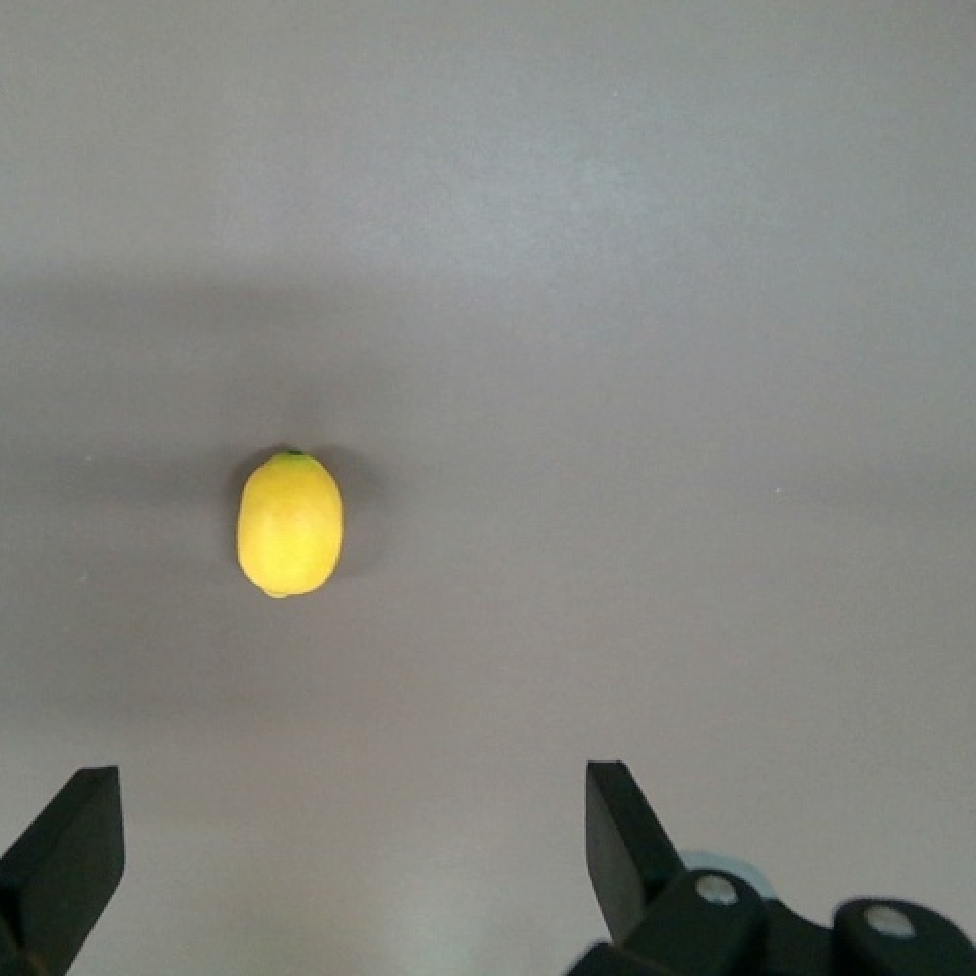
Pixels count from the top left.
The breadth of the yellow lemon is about 6.0 cm.
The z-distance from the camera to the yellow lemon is 44.8 cm.
